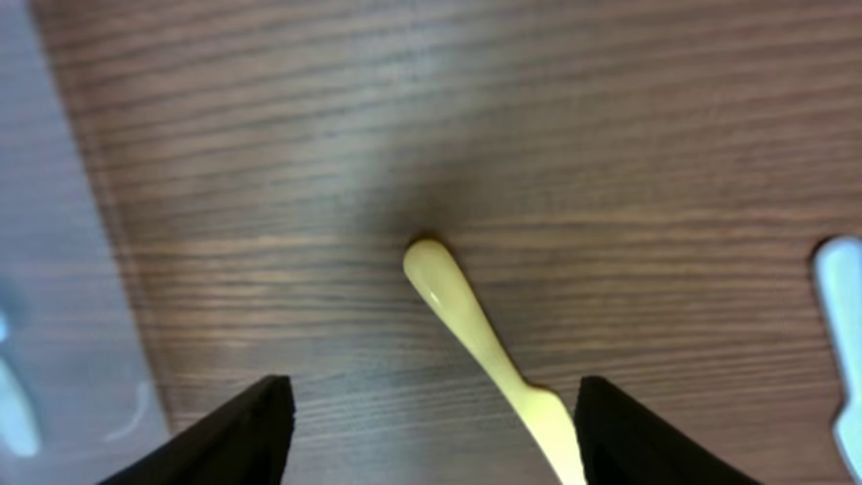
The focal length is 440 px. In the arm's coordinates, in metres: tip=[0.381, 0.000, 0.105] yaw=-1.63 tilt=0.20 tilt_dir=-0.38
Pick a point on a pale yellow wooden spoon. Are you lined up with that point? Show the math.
Pale yellow wooden spoon: at (433, 270)
Where the gripper would land: (412, 256)
Offset right in the image ≈ 0.009 m
Offset up in the image ≈ -0.006 m
Image right, in the arm's axes = (cos(yaw), sin(yaw)) = (cos(-1.63), sin(-1.63)) = (-0.059, -0.998)
Image up, in the arm's axes = (-sin(yaw), cos(yaw)) = (0.998, -0.059)
Move = offset right · image right + offset up · image up = 0.009 · (-0.059, -0.998) + (-0.006) · (0.998, -0.059) = (-0.007, -0.009) m
Target = tip + move = (0.381, 0.000) + (-0.007, -0.009) = (0.374, -0.009) m
Distance to move = √((-0.007)² + (-0.009)²) = 0.011 m
Lined up (within 0.02 m)? 0.011 < 0.02, so yes
